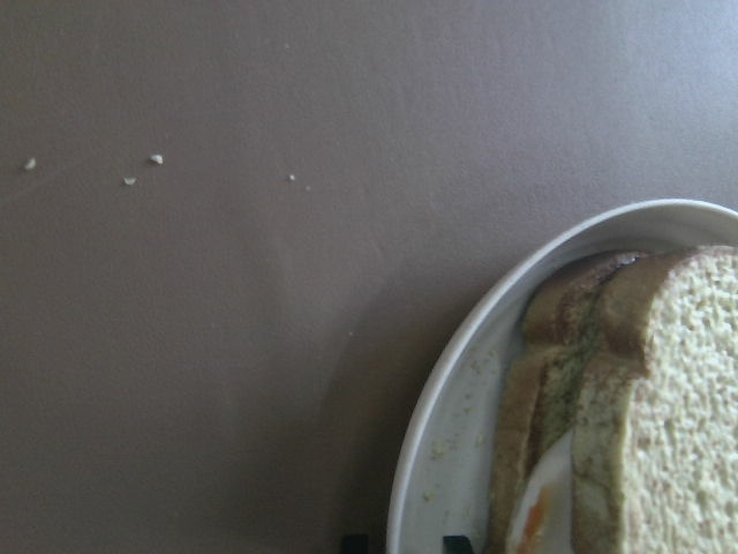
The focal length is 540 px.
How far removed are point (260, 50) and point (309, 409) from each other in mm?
101

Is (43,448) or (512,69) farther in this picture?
(512,69)

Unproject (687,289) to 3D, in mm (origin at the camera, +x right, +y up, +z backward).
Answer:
(88, -2, -147)

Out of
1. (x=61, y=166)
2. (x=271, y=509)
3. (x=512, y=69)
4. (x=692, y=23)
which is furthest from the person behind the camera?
(x=692, y=23)

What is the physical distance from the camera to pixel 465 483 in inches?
6.58

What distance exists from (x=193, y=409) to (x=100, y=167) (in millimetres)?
66

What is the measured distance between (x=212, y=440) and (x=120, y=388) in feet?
0.091

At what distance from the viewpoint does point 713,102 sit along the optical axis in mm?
210

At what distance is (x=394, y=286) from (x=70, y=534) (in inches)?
4.24

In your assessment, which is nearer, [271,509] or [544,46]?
[271,509]

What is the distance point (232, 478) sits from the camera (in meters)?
0.148

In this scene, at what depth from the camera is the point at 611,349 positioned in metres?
0.147

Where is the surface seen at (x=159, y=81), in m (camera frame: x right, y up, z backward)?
(-0.054, 0.051, -0.137)

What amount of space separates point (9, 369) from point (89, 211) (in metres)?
0.042

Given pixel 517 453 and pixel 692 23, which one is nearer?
pixel 517 453

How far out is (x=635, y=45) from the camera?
0.194 metres

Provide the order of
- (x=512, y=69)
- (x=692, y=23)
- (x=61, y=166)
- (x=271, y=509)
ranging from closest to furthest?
(x=61, y=166) < (x=271, y=509) < (x=512, y=69) < (x=692, y=23)

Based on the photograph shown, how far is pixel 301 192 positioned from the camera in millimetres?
151

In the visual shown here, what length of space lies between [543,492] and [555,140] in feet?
0.370

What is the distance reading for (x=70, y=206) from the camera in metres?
0.131

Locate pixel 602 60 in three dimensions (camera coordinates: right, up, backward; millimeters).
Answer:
(82, 77, -189)

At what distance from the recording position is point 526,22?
176 millimetres

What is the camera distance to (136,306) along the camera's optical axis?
0.137 metres
